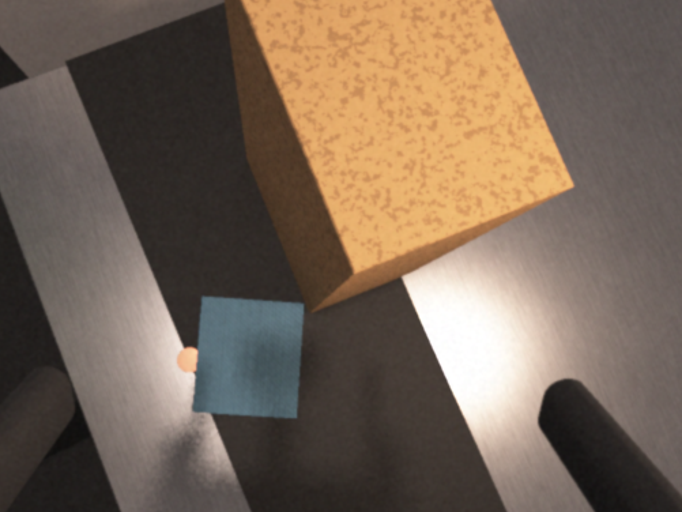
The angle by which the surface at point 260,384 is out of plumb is 90 degrees.
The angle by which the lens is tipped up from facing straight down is 12 degrees.
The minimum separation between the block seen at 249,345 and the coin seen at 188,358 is 6 mm.
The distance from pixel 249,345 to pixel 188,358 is 96 mm.
